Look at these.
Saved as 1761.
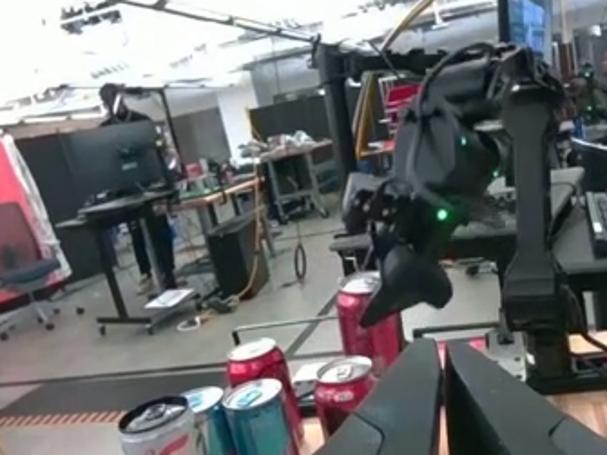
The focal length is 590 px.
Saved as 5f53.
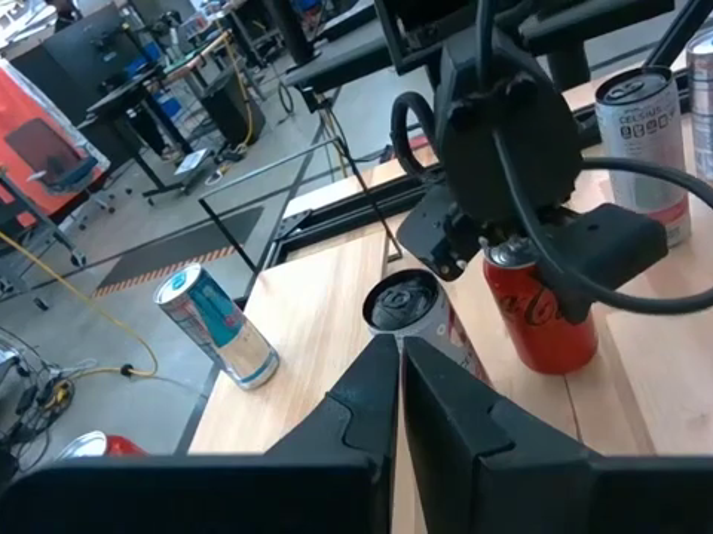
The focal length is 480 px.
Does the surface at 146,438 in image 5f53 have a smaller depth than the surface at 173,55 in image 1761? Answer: yes
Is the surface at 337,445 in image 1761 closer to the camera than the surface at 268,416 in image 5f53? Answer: yes
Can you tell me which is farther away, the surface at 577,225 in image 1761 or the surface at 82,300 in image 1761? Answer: surface at 82,300 in image 1761
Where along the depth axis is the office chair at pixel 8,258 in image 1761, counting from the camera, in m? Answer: 5.01
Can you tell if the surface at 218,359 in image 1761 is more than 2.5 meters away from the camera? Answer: yes
